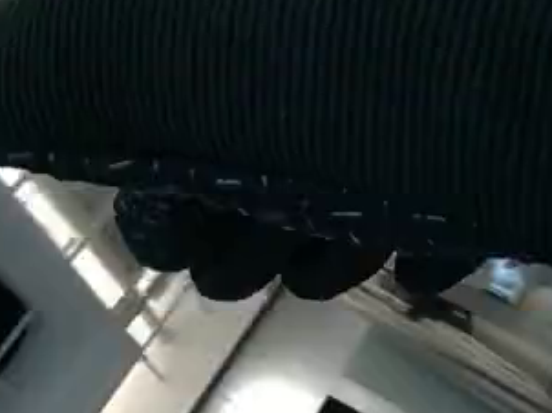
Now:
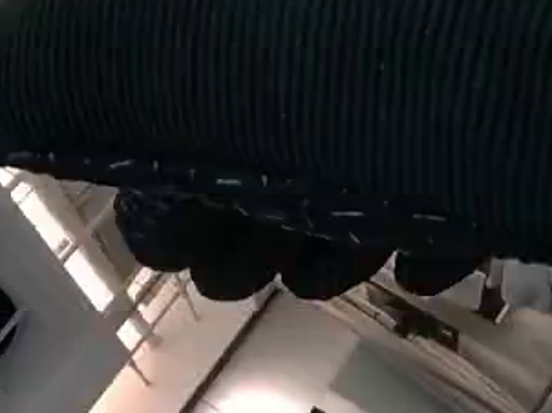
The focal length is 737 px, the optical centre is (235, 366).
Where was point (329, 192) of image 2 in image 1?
on the gripper
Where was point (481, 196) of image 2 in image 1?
on the gripper
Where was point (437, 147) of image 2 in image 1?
on the gripper
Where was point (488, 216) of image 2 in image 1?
on the gripper
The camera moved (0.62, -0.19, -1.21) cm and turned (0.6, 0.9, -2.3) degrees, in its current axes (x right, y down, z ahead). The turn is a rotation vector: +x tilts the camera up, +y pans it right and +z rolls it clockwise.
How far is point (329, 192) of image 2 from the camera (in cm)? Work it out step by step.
Same point in image 1: it moves with the camera, so can't triangulate
Estimated depth ≈ 6.9 cm
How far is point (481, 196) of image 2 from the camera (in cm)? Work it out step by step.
Same point in image 1: it moves with the camera, so can't triangulate
Estimated depth ≈ 6.3 cm
